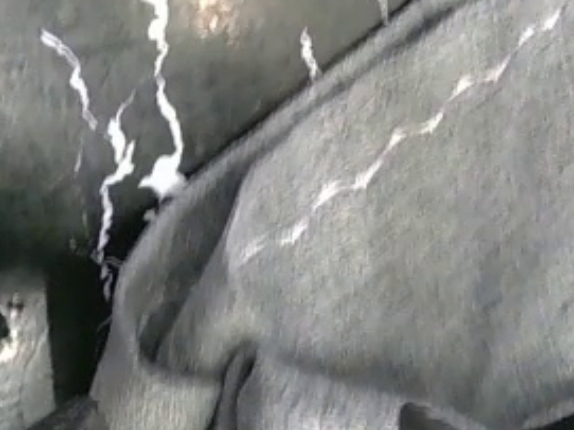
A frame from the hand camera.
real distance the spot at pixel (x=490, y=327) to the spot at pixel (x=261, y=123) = 10.1 cm
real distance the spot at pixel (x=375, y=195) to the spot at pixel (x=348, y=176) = 1.1 cm
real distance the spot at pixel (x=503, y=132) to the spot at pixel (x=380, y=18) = 5.3 cm
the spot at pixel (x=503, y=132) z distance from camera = 22.8 cm
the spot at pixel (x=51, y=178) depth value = 15.8 cm
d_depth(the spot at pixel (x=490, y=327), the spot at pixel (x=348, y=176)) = 4.1 cm
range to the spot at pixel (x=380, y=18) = 19.7 cm
